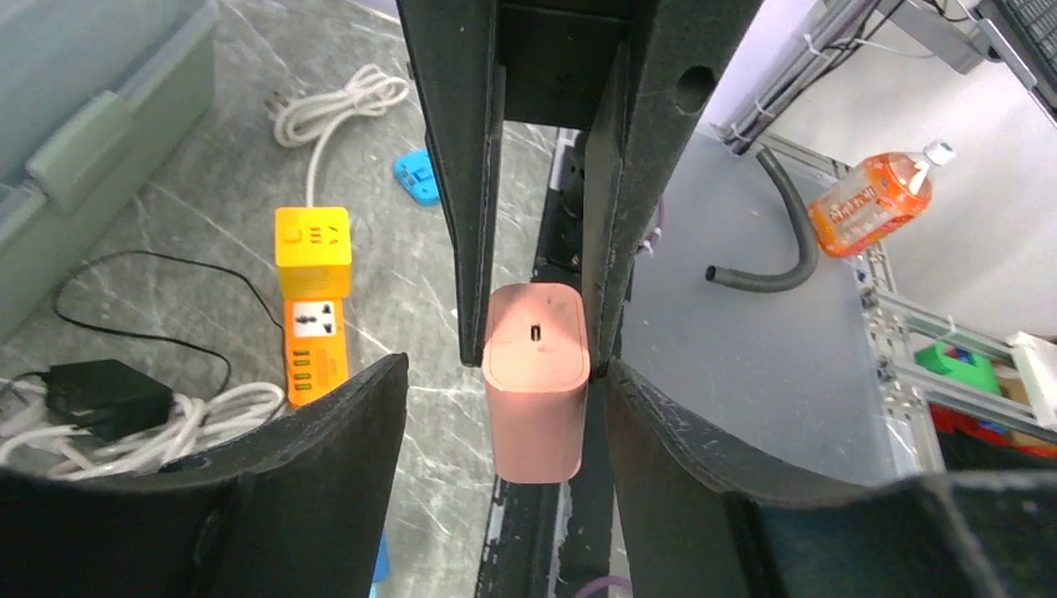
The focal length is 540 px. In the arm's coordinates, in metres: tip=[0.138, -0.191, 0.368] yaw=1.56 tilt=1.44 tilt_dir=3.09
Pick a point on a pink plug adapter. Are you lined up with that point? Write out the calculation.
Pink plug adapter: pixel (537, 360)
Spot straight below the gripper: (505, 365)
Offset right in the picture ≈ 0.005 m
Offset up in the picture ≈ -0.004 m
Picture right, in the arm's axes = (cos(yaw), sin(yaw)) = (cos(1.56), sin(1.56)) = (0.011, 1.000)
Picture up, in the arm's axes = (-sin(yaw), cos(yaw)) = (-1.000, 0.011)
Move = offset right * picture right + offset up * picture up = 0.005 * (0.011, 1.000) + (-0.004) * (-1.000, 0.011) = (0.004, 0.005) m
Target = tip + move = (0.138, -0.191) + (0.004, 0.005) = (0.142, -0.186) m
Length of the move = sqrt(0.004^2 + 0.005^2) = 0.006 m
Lined up (within 0.02 m)? 0.006 < 0.02, so yes
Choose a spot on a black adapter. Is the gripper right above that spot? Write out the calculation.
Black adapter: pixel (107, 399)
Spot straight below the gripper: (505, 365)
Offset right in the picture ≈ -0.208 m
Offset up in the picture ≈ 0.068 m, ignoring height (the point only appears below the landing spot because of the viewpoint)
Picture right, in the arm's axes = (cos(yaw), sin(yaw)) = (cos(1.56), sin(1.56)) = (0.011, 1.000)
Picture up, in the arm's axes = (-sin(yaw), cos(yaw)) = (-1.000, 0.011)
Move = offset right * picture right + offset up * picture up = -0.208 * (0.011, 1.000) + 0.068 * (-1.000, 0.011) = (-0.070, -0.207) m
Target = tip + move = (0.138, -0.191) + (-0.070, -0.207) = (0.068, -0.398) m
Length of the move = sqrt((-0.070)^2 + (-0.207)^2) = 0.219 m
Lined up (within 0.02 m)? 0.219 >= 0.02, so no
